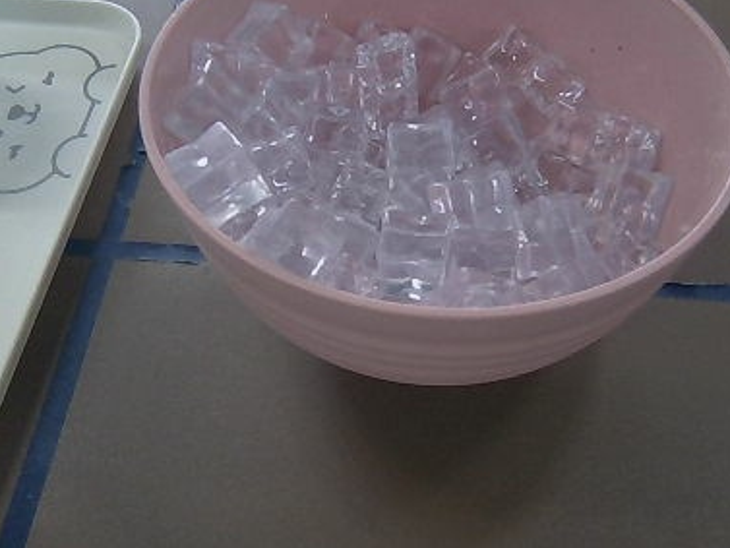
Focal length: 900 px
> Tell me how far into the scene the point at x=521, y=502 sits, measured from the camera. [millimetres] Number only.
310
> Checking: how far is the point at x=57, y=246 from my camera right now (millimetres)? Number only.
366
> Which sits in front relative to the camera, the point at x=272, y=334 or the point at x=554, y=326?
point at x=554, y=326
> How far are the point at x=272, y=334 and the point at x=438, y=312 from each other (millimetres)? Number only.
126
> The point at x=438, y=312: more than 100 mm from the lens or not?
Yes
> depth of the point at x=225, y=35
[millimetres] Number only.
343
